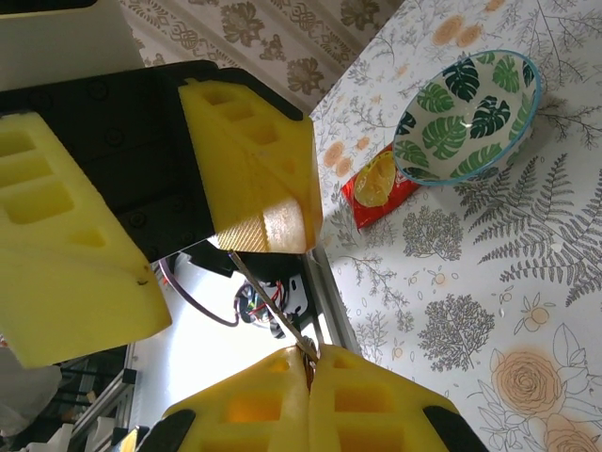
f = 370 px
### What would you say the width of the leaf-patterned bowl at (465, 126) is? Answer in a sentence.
For the leaf-patterned bowl at (465, 126), the width is 12.1 cm.

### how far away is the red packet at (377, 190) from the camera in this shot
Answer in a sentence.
Measured from the camera, the red packet at (377, 190) is 39.1 cm away.

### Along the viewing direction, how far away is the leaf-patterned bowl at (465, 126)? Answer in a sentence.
The depth of the leaf-patterned bowl at (465, 126) is 33.6 cm.

